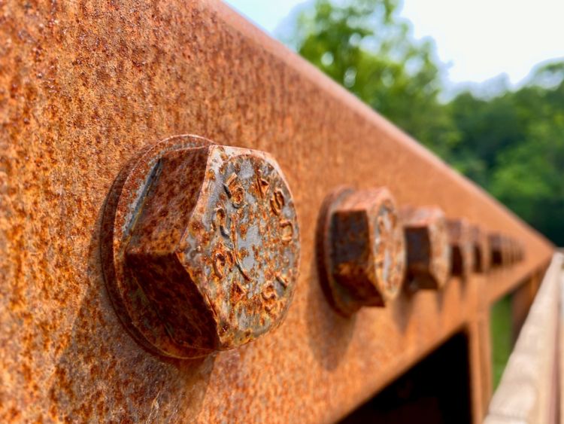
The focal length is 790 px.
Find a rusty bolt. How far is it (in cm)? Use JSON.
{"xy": [213, 248], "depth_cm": 13.9}
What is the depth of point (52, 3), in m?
0.131
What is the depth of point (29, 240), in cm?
12.6
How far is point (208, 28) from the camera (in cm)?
16.9
